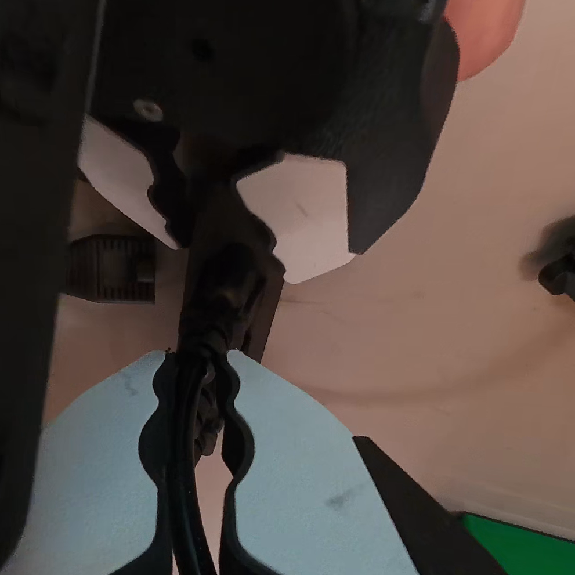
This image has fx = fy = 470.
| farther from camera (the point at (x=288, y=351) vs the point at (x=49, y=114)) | The point at (x=288, y=351) |
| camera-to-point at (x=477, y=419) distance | 0.234 m |
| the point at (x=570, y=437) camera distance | 0.232 m |
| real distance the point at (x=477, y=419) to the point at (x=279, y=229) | 0.157 m |
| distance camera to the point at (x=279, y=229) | 0.132 m |
